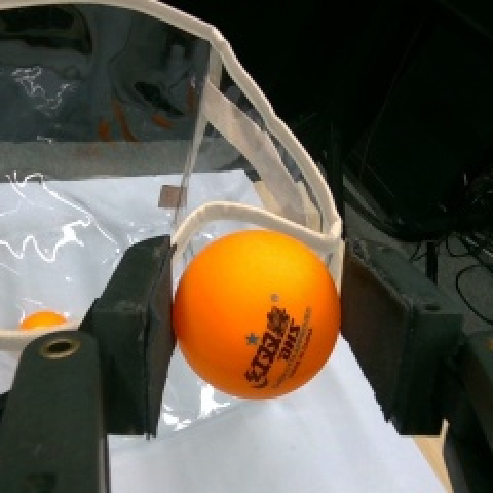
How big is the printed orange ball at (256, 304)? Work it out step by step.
Physical size ≈ 3.1 cm
Endpoints: (256, 231), (256, 397)
Size in the image = 397 − 231 = 166 px
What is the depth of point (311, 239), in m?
0.209
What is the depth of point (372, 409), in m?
0.387
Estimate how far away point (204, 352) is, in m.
0.081
